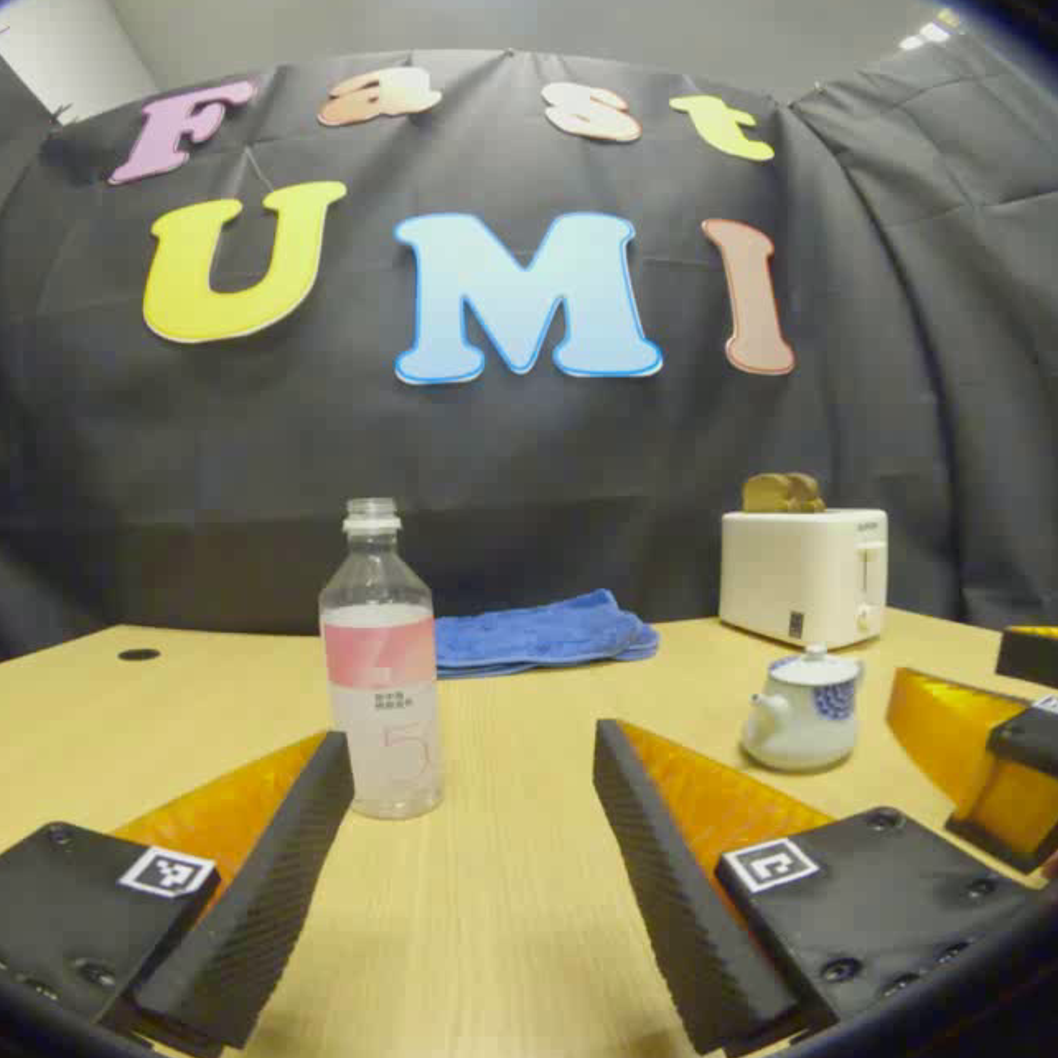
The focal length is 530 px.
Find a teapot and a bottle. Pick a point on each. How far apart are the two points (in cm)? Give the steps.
Teapot: pixel (801, 709), depth ≈ 26.5 cm
Bottle: pixel (381, 663), depth ≈ 27.4 cm
Difference in the image plane ≈ 27.1 cm
Depth difference = 27.4 − 26.5 = 0.9 cm
Straight-line distance = √(difference in the image plane² + depth difference²) = √(27.1² + 0.9²) = 27.1 cm
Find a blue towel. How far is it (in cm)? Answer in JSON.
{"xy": [541, 635], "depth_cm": 63.6}
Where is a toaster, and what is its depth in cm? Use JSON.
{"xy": [805, 574], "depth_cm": 51.7}
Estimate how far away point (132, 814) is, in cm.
24.1
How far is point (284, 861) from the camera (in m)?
0.081
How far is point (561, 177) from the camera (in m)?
0.754
